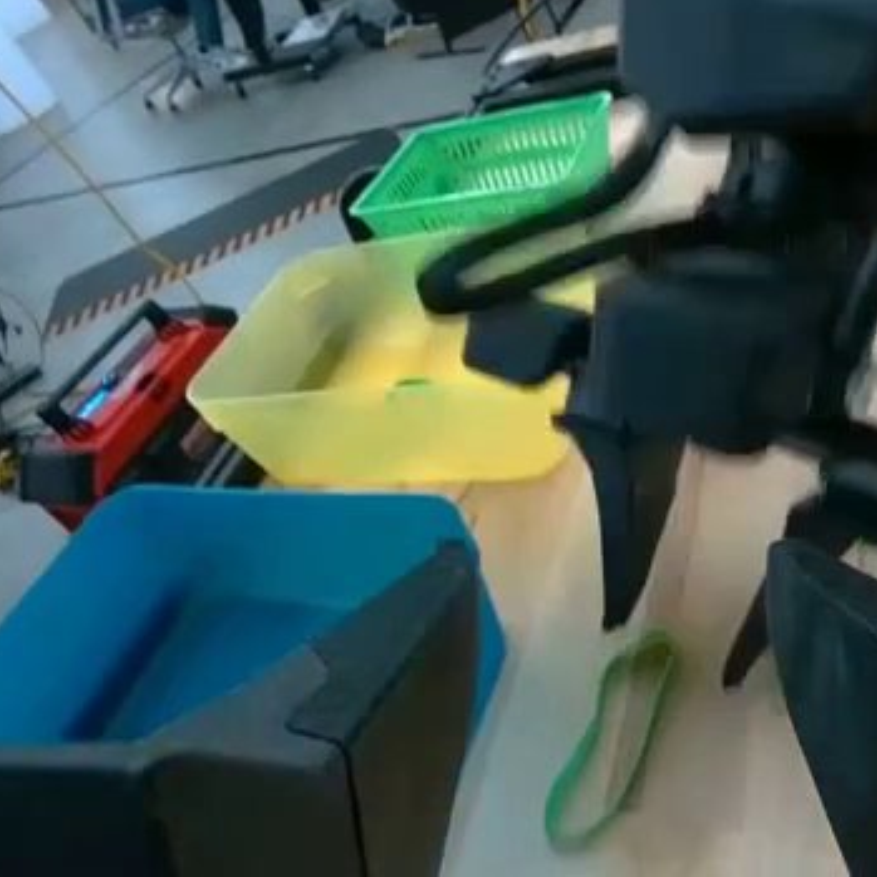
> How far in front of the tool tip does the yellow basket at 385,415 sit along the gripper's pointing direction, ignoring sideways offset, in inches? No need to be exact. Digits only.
9
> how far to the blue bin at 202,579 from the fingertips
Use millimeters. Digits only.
319
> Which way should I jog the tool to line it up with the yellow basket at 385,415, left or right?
left
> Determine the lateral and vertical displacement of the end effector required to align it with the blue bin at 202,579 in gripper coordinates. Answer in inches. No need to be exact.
left by 7, down by 5
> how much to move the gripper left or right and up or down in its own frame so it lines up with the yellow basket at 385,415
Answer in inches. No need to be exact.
left by 3, down by 2
